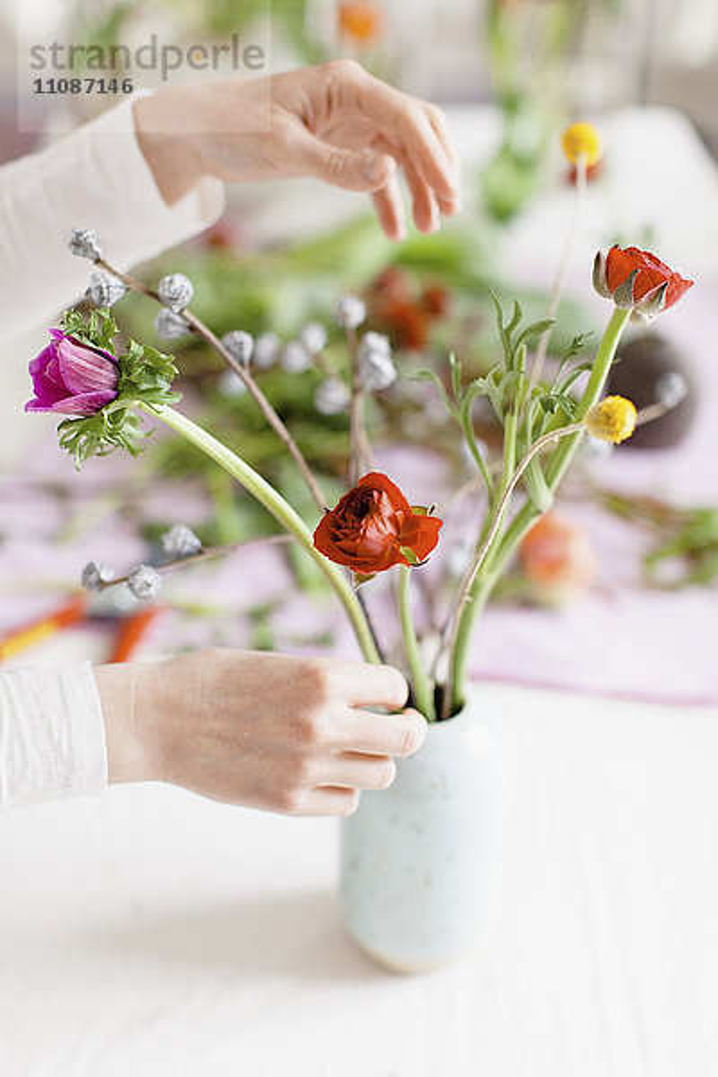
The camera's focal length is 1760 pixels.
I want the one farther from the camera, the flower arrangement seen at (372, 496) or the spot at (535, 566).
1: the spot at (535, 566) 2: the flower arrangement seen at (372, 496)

1: the spot at (535, 566)

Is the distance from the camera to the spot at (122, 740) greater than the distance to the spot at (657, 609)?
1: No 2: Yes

1: No

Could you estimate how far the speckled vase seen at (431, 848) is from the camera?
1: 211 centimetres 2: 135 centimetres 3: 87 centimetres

3: 87 centimetres

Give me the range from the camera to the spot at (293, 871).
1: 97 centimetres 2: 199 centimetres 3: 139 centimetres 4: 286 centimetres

1: 97 centimetres

